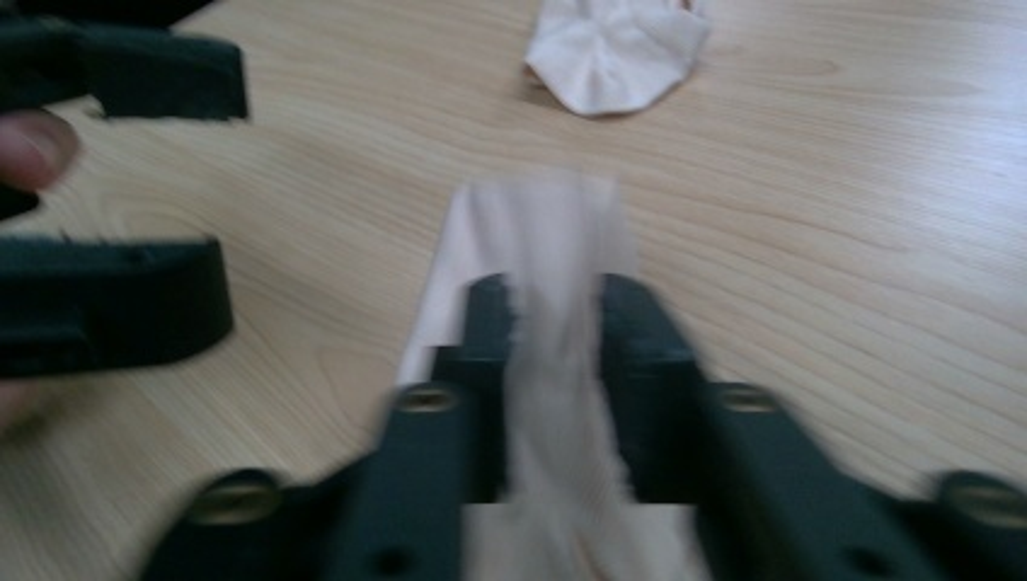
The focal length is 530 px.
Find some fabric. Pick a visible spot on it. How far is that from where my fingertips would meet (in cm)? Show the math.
Where the fingertips would meet: at (554, 320), depth ≈ 11.2 cm
Fabric: at (614, 47), depth ≈ 24.5 cm
Forward = object depth − fingertip depth = 24.5 − 11.2 = 13.3 cm
Right of the fingertips ≈ 3.9 cm
Down from the fingertips ≈ -12.0 cm
Distance = √(forward² + right² + down²) = √(13.3² + 3.9² + (-12.0)²) = 18.3 cm
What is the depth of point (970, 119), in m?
0.194
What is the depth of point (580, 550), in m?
0.106
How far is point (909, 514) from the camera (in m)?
0.057
